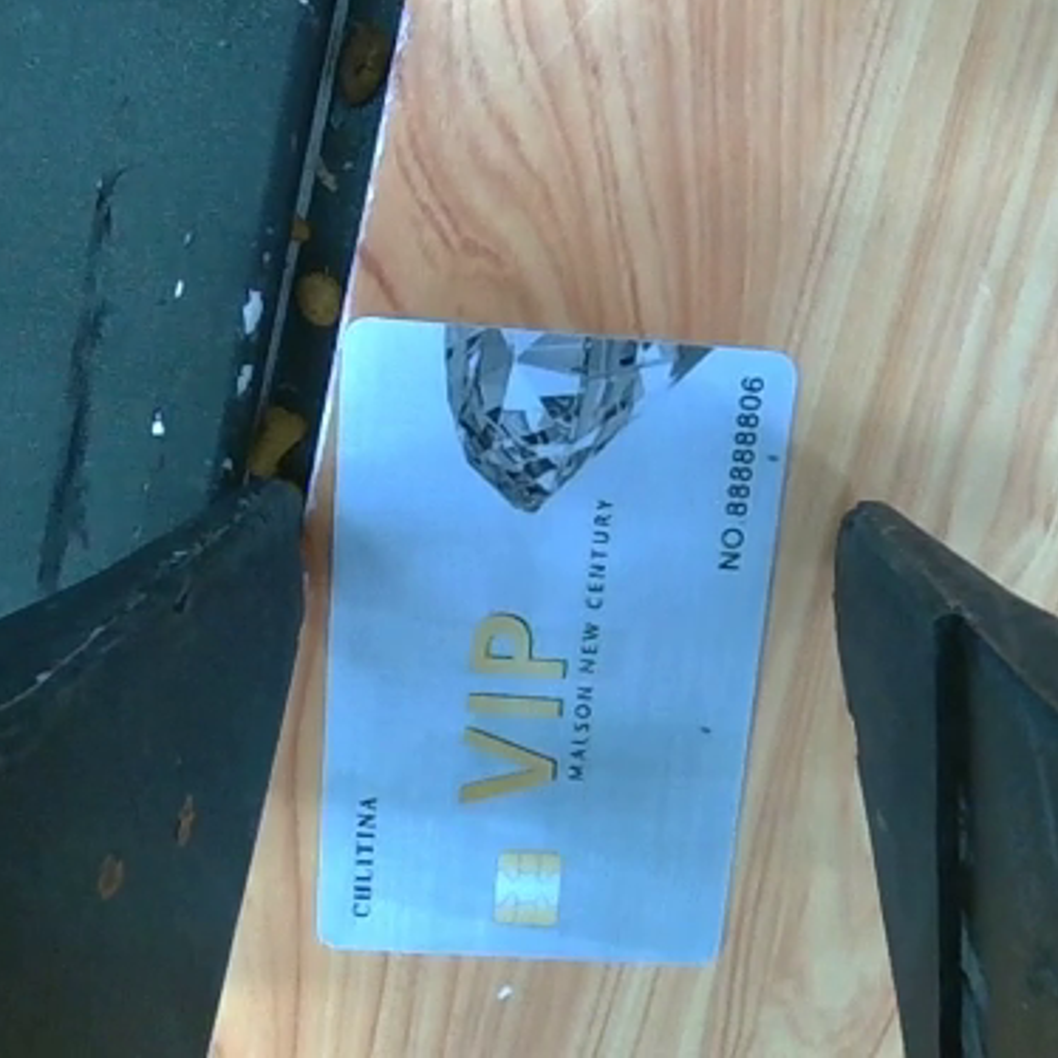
<question>Does the thin whitish credit card at column 555, row 462 surpass 7 centimeters in width? True or false?</question>
<answer>false</answer>
<question>depth of the thin whitish credit card at column 555, row 462
(in cm)</question>
<answer>14.7 centimeters</answer>
